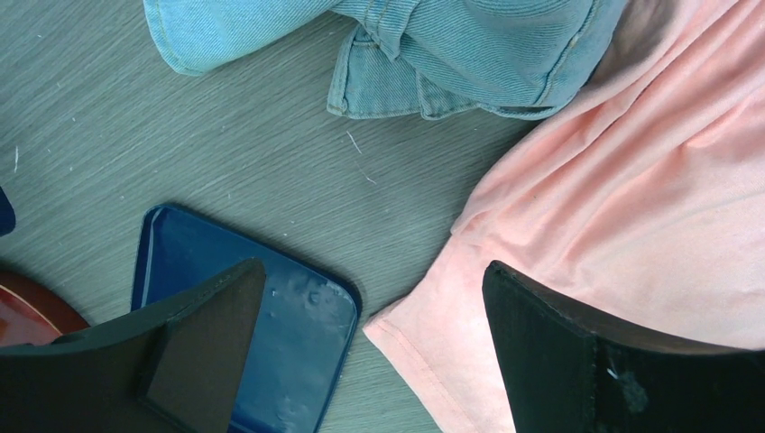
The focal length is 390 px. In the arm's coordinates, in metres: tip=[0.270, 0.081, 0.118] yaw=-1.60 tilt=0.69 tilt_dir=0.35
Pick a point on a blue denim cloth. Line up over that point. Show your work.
Blue denim cloth: at (442, 58)
Spot straight below the gripper: (422, 210)
Error right in the image ≈ 0.019 m
Error up in the image ≈ 0.081 m
Image right, in the arm's axes = (cos(yaw), sin(yaw)) = (cos(-1.60), sin(-1.60)) = (-0.029, -1.000)
Image up, in the arm's axes = (-sin(yaw), cos(yaw)) = (1.000, -0.029)
Move = error right × image right + error up × image up = 0.019 × (-0.029, -1.000) + 0.081 × (1.000, -0.029) = (0.080, -0.021) m
New position = tip + move = (0.270, 0.081) + (0.080, -0.021) = (0.350, 0.060) m
Distance to move = √(0.080² + (-0.021)²) = 0.083 m
Already lined up (within 0.02 m)? 0.083 ≥ 0.02, so no
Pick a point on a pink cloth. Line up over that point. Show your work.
Pink cloth: at (617, 207)
Spot straight below the gripper: (422, 210)
Error right in the image ≈ 0.109 m
Error up in the image ≈ 0.010 m
Image right, in the arm's axes = (cos(yaw), sin(yaw)) = (cos(-1.60), sin(-1.60)) = (-0.029, -1.000)
Image up, in the arm's axes = (-sin(yaw), cos(yaw)) = (1.000, -0.029)
Move = error right × image right + error up × image up = 0.109 × (-0.029, -1.000) + 0.010 × (1.000, -0.029) = (0.007, -0.109) m
New position = tip + move = (0.270, 0.081) + (0.007, -0.109) = (0.277, -0.028) m
Distance to move = √(0.007² + (-0.109)²) = 0.109 m
Already lined up (within 0.02 m)? 0.109 ≥ 0.02, so no
